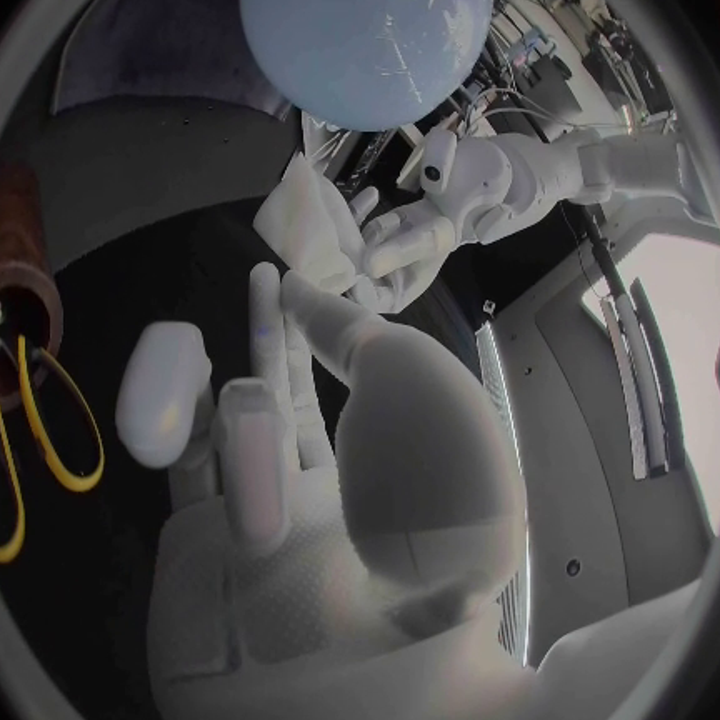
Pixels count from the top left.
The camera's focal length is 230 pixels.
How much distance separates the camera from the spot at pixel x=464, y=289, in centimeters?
I'd say 265.8 centimeters.
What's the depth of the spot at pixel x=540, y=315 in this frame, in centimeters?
I'd estimate 194.0 centimeters.
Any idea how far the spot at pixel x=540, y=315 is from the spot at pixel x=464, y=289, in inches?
About 39.0 inches, straight-line.
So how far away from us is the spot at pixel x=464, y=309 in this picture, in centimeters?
I'd estimate 273.0 centimeters.
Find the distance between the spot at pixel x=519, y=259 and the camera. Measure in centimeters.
I'd estimate 230.3 centimeters.
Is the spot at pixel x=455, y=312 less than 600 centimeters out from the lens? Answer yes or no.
yes
